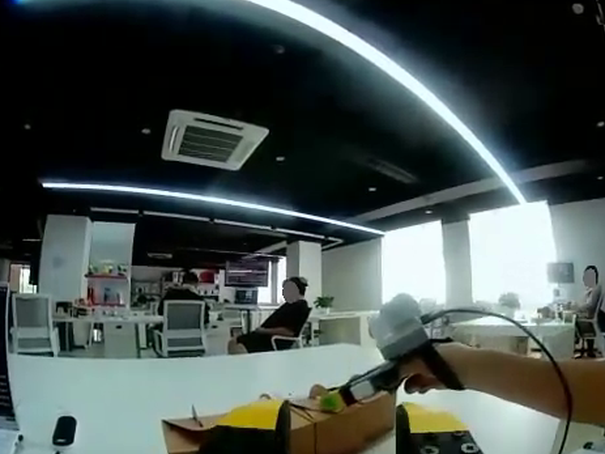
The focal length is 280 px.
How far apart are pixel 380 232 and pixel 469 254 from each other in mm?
1874

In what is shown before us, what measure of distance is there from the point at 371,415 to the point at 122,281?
385.6 cm

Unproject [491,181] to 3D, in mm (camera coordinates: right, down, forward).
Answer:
(2831, -839, 3467)

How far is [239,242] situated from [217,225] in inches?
35.41

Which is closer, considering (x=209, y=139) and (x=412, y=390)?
(x=412, y=390)

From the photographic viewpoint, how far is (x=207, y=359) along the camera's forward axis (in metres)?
0.981

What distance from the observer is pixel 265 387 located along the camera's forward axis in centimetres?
66.0

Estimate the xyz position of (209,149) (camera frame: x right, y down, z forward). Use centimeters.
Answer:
(-92.9, -79.3, 258.2)

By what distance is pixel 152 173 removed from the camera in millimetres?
3303

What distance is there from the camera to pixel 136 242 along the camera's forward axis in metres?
5.401

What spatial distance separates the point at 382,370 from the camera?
300 millimetres

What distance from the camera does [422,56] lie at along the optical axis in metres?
1.720

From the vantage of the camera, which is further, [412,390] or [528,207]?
[528,207]

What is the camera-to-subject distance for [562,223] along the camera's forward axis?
9.406ft

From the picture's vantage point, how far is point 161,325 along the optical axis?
2.329 metres

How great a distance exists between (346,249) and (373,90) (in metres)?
4.222

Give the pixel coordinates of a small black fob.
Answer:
(64,429)
